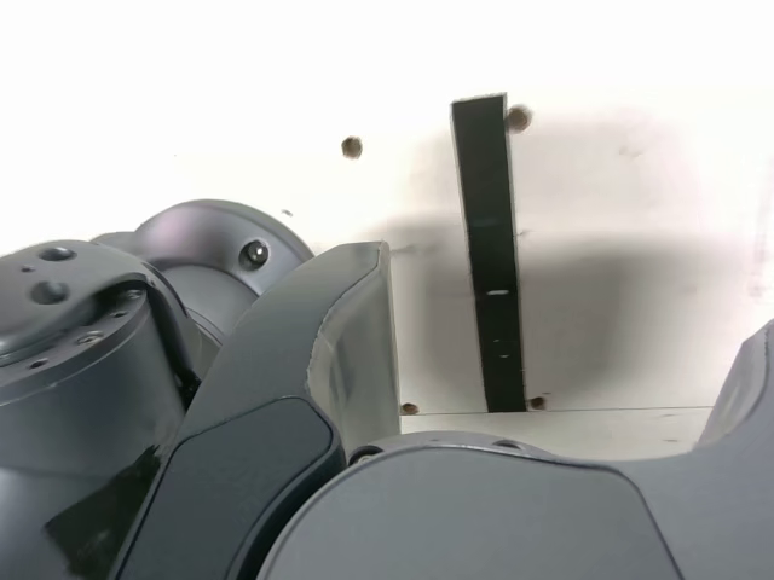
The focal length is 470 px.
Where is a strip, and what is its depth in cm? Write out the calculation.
Position in the image: (490, 261)
Opposite edges: (470, 256), (515, 252)
Span in pixels = √((515 − 470)² + (256 − 252)²) = 45 px
Physical span ≈ 1.9 cm
Distance = focal length × physical span ÷ span in pixels = 470 × 1.9 ÷ 45 = 19.8 cm
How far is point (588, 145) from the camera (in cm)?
17.5
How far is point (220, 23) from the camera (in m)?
0.174
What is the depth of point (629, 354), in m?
0.212
